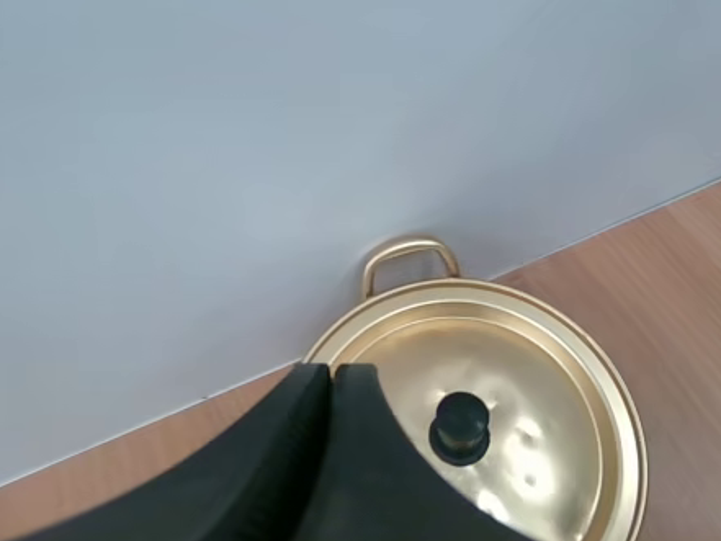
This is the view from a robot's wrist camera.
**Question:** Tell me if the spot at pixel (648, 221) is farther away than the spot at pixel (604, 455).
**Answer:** Yes.

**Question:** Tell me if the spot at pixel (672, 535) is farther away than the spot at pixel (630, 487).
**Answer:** Yes.

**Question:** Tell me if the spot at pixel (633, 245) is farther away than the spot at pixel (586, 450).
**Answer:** Yes.

